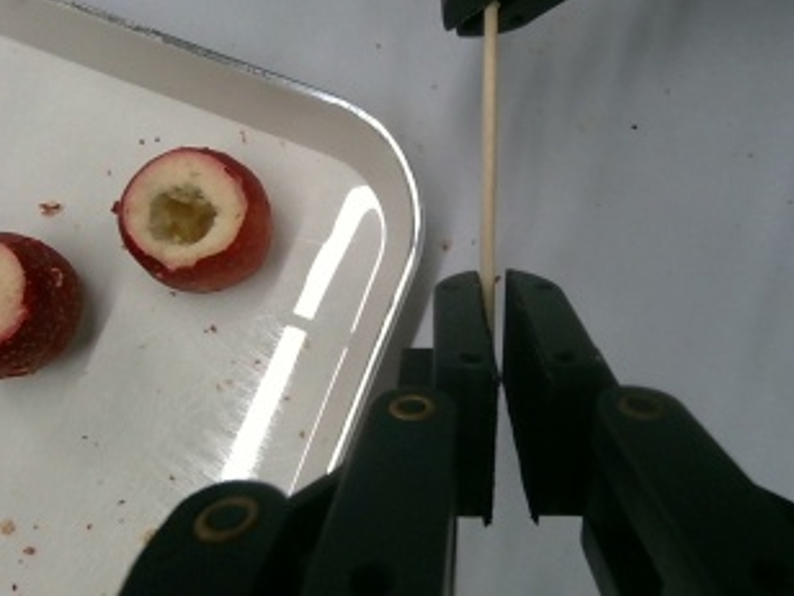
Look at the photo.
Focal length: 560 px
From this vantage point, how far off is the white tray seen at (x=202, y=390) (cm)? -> The camera is 12.9 cm from the white tray seen at (x=202, y=390).
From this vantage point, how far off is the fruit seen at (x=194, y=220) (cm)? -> The camera is 11.8 cm from the fruit seen at (x=194, y=220).
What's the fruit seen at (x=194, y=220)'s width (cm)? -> Probably around 3.0 cm.
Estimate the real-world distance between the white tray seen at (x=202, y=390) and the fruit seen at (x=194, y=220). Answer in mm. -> About 40 mm apart.
